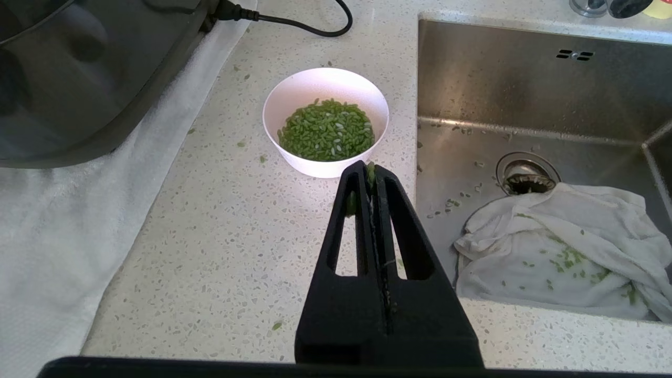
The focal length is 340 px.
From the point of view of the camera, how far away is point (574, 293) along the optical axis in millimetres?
473

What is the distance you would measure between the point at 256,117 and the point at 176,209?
13.8cm

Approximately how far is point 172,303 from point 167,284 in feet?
0.06

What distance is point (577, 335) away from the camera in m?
0.27

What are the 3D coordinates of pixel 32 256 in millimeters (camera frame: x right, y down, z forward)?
(-283, 63, 310)

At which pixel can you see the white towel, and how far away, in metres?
(48, 252), 0.312 metres

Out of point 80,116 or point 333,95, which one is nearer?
point 80,116

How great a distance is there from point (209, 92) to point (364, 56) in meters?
0.20

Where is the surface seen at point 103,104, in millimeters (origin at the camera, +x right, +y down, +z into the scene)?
(-176, -63, 252)

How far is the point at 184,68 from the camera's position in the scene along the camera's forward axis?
0.42 m

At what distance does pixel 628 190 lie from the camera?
589mm

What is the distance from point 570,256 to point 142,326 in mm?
563

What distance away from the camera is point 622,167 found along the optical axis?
615 mm

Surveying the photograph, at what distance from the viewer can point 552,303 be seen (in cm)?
45.9

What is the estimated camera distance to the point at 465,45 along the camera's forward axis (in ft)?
1.72

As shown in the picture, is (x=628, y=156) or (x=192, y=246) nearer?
(x=192, y=246)

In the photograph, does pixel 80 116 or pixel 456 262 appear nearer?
pixel 80 116

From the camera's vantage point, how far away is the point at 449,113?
2.063 ft
